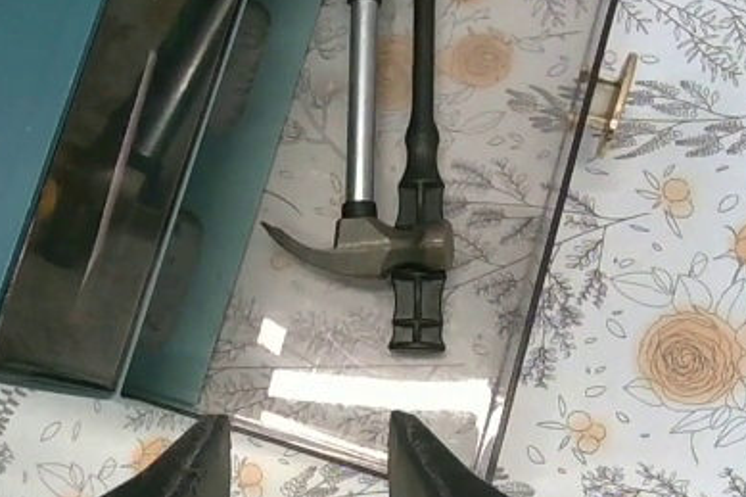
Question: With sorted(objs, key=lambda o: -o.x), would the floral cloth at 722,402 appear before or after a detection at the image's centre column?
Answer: before

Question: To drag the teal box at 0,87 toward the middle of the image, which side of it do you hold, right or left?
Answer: right

